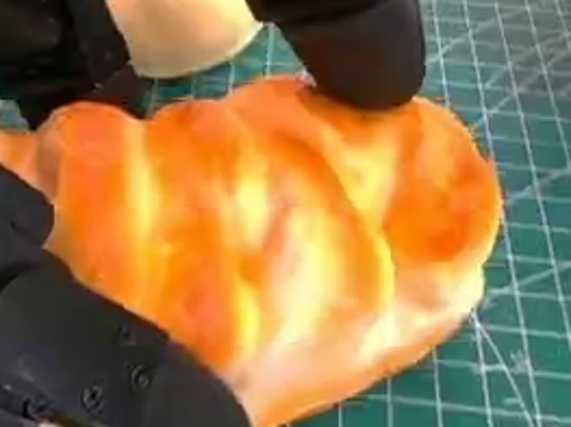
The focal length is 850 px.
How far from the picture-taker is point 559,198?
0.708 feet

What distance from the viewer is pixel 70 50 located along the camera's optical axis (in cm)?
15.2

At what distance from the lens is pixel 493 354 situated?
7.28 inches

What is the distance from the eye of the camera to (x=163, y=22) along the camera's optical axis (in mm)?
207

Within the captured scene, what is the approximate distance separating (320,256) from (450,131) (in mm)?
41

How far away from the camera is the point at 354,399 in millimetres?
174

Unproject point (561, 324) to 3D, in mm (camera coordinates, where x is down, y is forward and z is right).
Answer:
(23, 192, 58)

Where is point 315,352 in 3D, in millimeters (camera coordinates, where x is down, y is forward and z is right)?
(23, 144, 5)

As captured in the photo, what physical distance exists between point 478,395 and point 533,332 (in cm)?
2.1

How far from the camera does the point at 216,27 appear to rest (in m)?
0.215

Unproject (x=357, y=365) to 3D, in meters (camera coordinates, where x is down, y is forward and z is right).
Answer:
(0.026, 0.151, 0.012)

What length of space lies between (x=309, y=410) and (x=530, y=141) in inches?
4.24

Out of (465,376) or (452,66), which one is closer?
(465,376)

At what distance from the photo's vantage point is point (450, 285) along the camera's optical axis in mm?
157

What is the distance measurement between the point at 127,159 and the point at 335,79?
42 mm

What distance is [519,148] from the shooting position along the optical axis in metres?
0.226

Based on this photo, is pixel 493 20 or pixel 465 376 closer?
pixel 465 376

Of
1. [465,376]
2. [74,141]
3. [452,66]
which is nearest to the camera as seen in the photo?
[74,141]

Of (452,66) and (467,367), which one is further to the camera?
(452,66)

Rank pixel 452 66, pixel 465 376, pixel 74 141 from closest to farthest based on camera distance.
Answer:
pixel 74 141 < pixel 465 376 < pixel 452 66

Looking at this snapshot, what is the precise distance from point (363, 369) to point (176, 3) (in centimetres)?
10.1

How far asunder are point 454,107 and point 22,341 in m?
0.165

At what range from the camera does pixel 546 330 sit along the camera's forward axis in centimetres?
19.0
